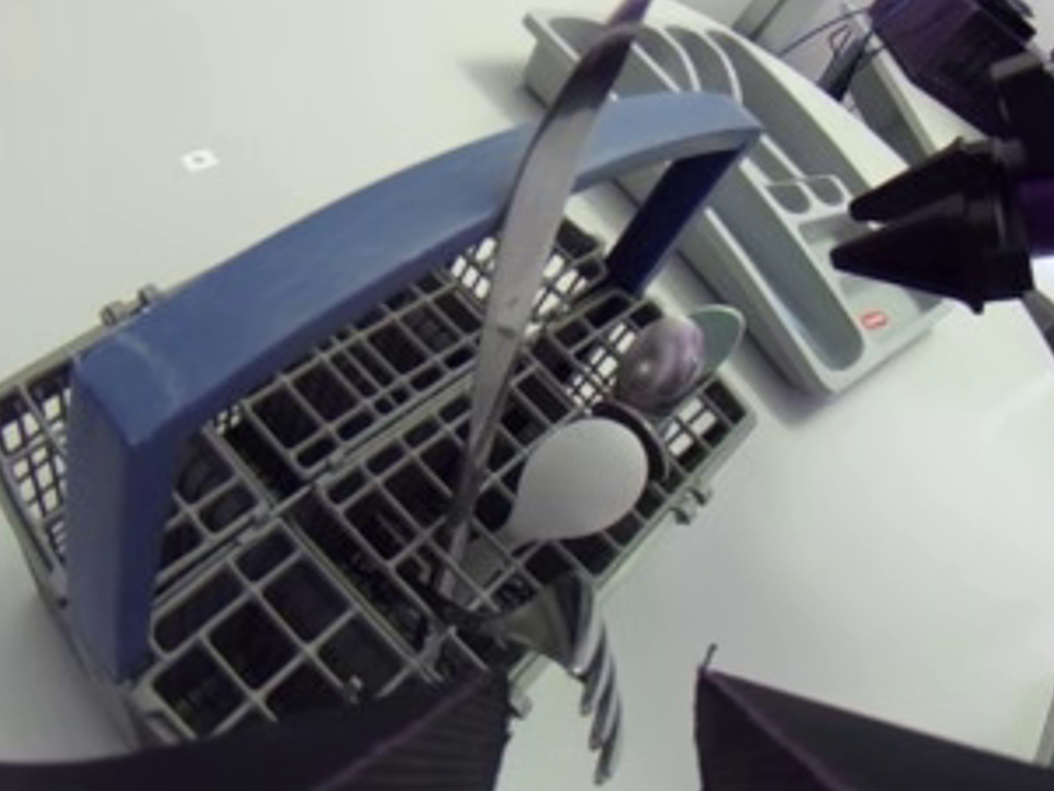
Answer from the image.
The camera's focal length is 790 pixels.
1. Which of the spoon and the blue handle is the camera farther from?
spoon
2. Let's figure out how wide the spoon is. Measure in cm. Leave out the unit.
3.4
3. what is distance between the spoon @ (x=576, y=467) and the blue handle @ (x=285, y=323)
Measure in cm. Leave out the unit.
10.4
